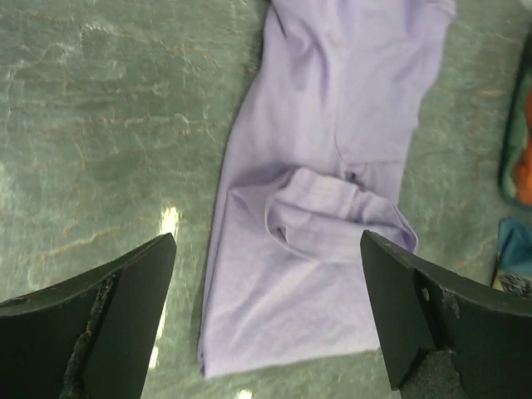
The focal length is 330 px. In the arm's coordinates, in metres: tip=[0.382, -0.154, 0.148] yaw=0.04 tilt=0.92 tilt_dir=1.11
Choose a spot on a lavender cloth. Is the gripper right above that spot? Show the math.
Lavender cloth: pixel (326, 122)
Going straight down, the gripper lands at: (177, 208)
Gap right in the picture ≈ 0.150 m
Gap up in the picture ≈ 0.078 m
Picture right, in the arm's axes = (cos(yaw), sin(yaw)) = (cos(0.04), sin(0.04)) = (0.999, 0.040)
Picture up, in the arm's axes = (-sin(yaw), cos(yaw)) = (-0.040, 0.999)
Move = gap right × picture right + gap up × picture up = 0.150 × (0.999, 0.040) + 0.078 × (-0.040, 0.999) = (0.147, 0.084) m
New position = tip + move = (0.382, -0.154) + (0.147, 0.084) = (0.529, -0.070) m
Length of the move = √(0.147² + 0.084²) = 0.169 m
Lined up (within 0.02 m)? 0.169 ≥ 0.02, so no
